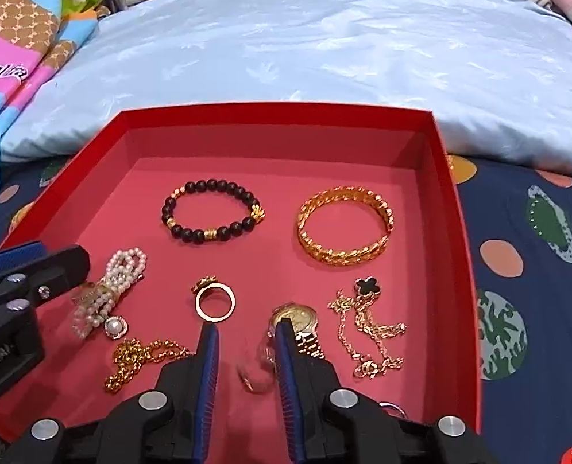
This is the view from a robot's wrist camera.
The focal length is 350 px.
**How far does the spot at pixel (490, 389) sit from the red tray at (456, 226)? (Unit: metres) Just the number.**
0.078

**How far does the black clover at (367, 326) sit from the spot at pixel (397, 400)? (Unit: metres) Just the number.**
0.040

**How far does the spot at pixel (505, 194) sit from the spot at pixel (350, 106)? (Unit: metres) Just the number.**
0.130

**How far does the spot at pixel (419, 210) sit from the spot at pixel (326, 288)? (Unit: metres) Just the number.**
0.084

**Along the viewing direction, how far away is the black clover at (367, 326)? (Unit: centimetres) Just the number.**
16.5

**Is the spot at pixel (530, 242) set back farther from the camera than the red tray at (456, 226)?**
Yes

